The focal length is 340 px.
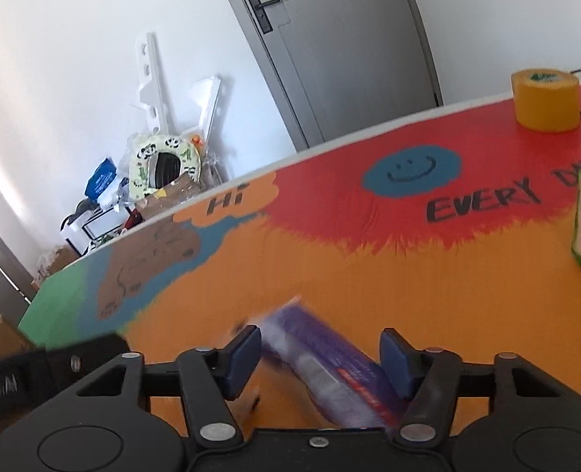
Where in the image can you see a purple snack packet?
[332,363]

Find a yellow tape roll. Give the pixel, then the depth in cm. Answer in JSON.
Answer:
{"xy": [544, 98], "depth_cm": 24.7}

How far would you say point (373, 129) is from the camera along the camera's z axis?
0.41 m

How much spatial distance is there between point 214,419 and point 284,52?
1.78 m

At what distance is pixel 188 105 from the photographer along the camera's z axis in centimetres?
170.0

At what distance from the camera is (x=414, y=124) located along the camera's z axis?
0.38 m

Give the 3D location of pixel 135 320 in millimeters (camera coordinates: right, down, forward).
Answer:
(-149, 78, 294)

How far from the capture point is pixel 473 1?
85.3cm

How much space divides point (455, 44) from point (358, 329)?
4.847 ft

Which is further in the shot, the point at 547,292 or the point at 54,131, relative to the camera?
the point at 54,131

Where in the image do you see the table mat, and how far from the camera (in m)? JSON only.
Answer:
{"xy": [401, 281], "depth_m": 0.205}

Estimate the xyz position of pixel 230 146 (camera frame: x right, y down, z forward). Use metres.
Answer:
(-0.336, -0.502, 1.850)

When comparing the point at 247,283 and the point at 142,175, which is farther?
the point at 142,175

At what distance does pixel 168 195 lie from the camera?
1.64 meters

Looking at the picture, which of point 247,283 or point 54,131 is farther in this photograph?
point 54,131

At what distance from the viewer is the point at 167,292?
307 mm

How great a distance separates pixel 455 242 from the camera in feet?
0.69

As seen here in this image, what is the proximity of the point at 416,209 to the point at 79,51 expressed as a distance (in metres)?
2.07

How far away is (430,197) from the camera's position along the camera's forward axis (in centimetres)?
25.7

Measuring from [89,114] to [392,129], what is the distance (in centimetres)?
196.1
